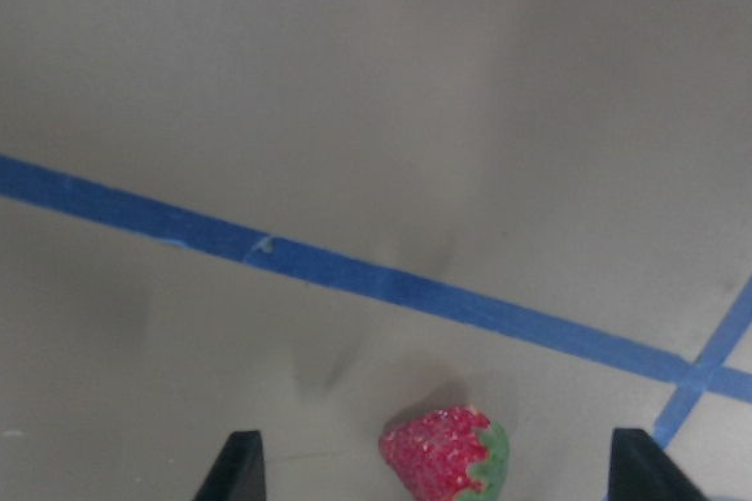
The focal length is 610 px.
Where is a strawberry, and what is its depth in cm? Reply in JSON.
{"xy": [449, 453], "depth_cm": 16.0}
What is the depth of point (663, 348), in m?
0.182
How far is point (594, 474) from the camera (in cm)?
20.1
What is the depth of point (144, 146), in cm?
13.8
